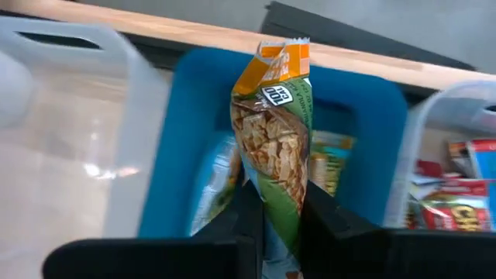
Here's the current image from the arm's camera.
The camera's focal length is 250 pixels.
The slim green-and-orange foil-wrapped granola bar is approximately 0.02 meters in width.
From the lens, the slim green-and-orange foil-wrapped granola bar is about 0.08 meters away.
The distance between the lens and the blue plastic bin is 0.17 meters.
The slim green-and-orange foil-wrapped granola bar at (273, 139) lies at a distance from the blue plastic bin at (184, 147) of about 0.11 meters.
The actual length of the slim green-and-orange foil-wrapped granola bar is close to 0.06 meters.
